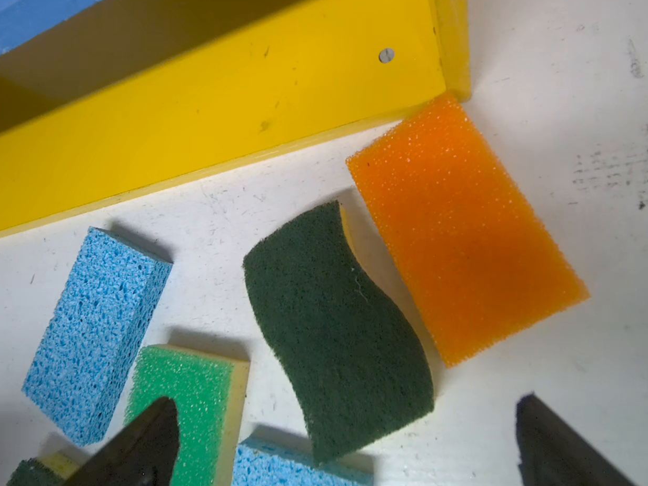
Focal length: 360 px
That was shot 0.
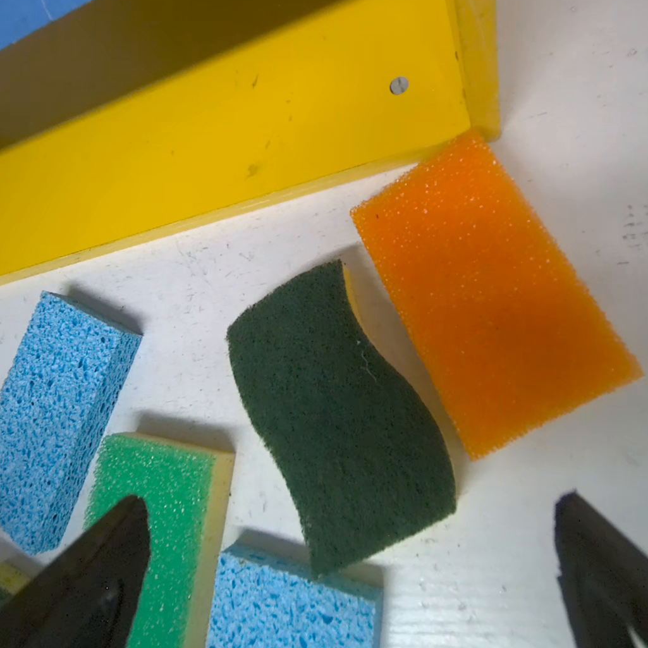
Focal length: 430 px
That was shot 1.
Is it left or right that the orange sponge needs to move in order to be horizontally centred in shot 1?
left

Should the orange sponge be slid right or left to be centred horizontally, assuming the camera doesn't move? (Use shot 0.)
left

